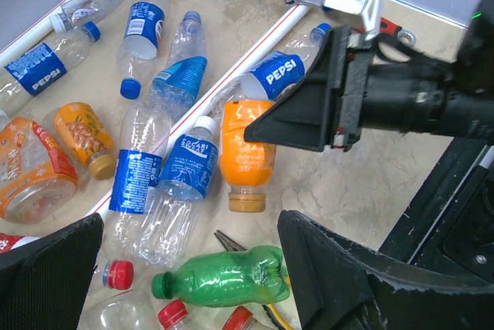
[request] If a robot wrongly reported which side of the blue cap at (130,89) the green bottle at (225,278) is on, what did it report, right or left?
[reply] Left.
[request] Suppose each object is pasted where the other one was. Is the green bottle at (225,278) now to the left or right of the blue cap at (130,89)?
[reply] Left.
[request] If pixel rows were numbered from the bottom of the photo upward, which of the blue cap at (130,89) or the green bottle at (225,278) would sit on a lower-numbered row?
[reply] The green bottle.
